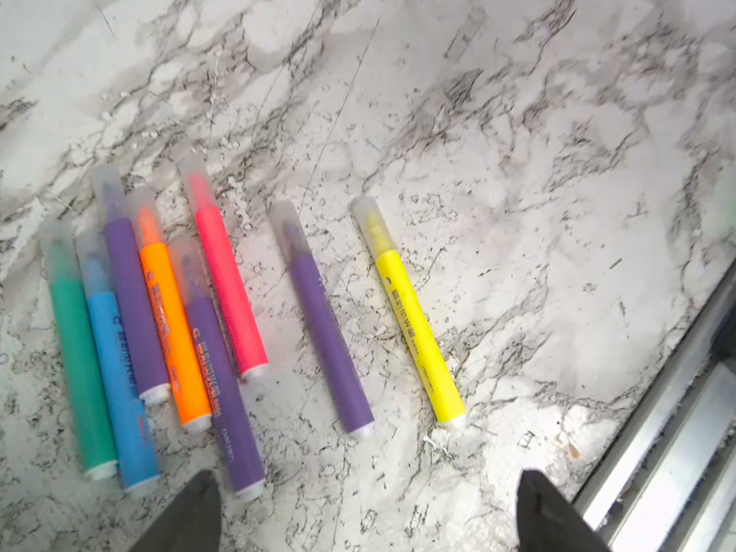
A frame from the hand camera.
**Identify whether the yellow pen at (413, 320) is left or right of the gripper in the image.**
right

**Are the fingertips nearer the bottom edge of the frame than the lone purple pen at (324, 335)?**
yes

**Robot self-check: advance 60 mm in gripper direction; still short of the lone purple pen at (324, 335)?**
yes

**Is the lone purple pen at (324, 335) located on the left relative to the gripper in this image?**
yes

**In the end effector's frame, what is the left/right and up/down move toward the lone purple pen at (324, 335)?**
left: 21 mm and down: 70 mm

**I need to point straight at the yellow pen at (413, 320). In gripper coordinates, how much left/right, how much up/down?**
right: 28 mm and down: 67 mm

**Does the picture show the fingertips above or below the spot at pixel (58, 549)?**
above

